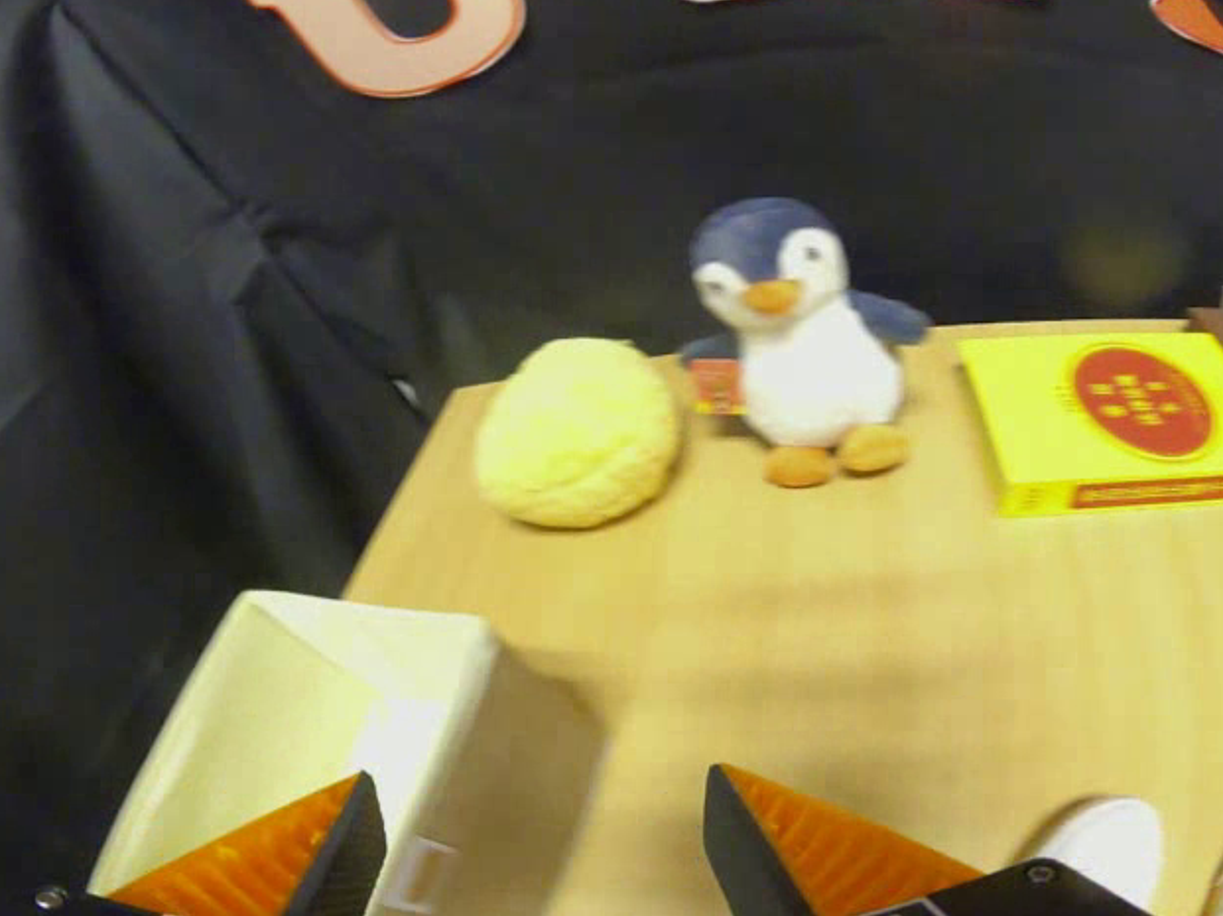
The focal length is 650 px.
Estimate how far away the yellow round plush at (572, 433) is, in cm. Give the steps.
Physical size ≈ 14.6 cm
Edges: (477, 433), (678, 433)
Apparent size = 678 − 477 = 201 px
Distance = focal length × physical size ÷ apparent size = 650 × 14.6 ÷ 201 = 47.2 cm
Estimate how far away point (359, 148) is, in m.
0.676
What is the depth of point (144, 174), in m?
0.666
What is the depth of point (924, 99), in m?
0.368
